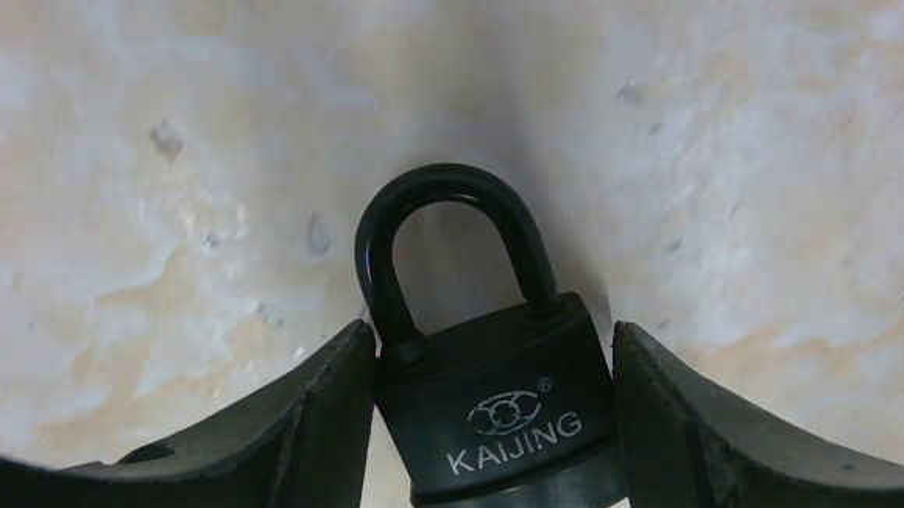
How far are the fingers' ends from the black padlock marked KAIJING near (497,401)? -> 0.9 in
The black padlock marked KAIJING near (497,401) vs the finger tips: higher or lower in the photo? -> lower
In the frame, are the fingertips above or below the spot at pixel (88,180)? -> below
